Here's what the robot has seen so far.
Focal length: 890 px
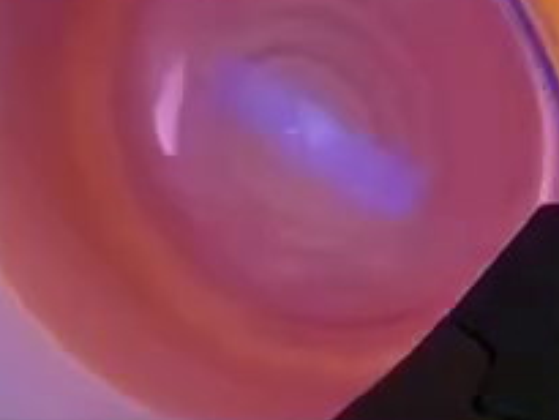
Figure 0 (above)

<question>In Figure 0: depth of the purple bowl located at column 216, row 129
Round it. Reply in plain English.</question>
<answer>About 0.17 meters.</answer>
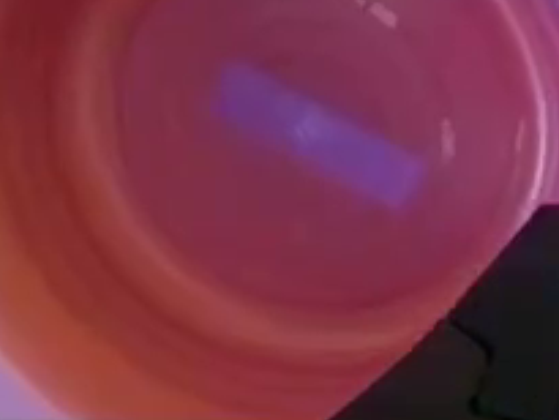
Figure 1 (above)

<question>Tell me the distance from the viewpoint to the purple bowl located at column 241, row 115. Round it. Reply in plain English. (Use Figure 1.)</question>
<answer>Maybe 0.18 meters.</answer>
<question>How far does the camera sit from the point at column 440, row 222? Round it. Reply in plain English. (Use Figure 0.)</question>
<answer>It's 0.16 meters away.</answer>
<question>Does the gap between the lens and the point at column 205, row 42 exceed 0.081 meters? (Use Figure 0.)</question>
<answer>yes</answer>
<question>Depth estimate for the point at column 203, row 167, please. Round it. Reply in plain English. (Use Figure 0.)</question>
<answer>That's 0.17 meters.</answer>
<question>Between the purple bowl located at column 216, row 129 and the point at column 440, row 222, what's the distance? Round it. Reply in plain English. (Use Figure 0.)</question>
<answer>It comes to 0.05 meters.</answer>
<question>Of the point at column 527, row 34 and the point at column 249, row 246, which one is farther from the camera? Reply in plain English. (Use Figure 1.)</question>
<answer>The point at column 249, row 246, by depth.</answer>
